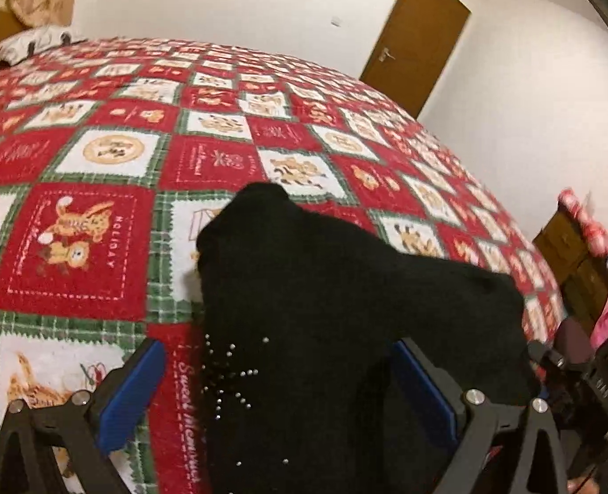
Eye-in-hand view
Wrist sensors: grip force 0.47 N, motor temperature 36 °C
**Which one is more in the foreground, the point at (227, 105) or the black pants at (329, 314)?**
black pants at (329, 314)

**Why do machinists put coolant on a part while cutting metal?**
Coolant carries away heat and reduces friction, which helps the cutting tool last longer.

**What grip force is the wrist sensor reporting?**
The reported grip force is 0.47 N.

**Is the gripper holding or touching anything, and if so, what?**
The gripper's jaws are open around a piece of black fabric, but it doesn't look like they have closed on it.

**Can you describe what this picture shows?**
A robot gripper with blue pads reaches toward a dark cloth item on a bed with a red, white and green holiday-themed patchwork cover, with a brown door in the background.

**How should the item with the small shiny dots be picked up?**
Pinch a fold gently, avoiding the dots.

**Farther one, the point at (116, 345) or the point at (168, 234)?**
point at (168, 234)

